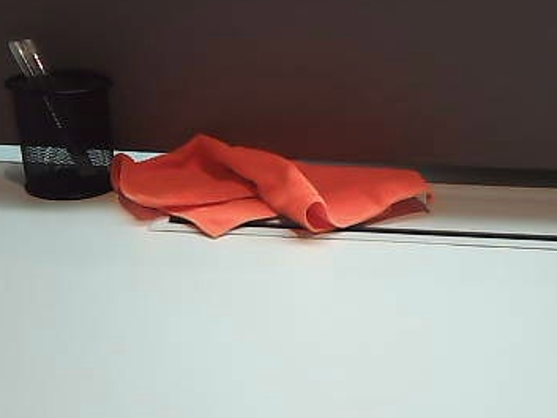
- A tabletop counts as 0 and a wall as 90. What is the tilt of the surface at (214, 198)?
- 9 deg.
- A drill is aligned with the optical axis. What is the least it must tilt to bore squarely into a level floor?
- 69 deg.
